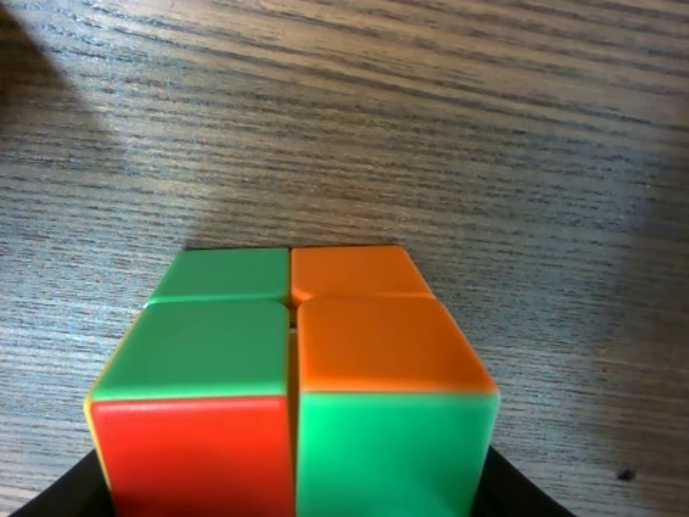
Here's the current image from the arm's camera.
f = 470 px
In this image, the depth of pixel (x=160, y=333) is roughly 68 mm.
Depth comparison of pixel (x=594, y=441) and pixel (x=458, y=40): the farther is pixel (x=594, y=441).
A straight line from pixel (x=160, y=333) to pixel (x=425, y=266) would be 60 mm long.
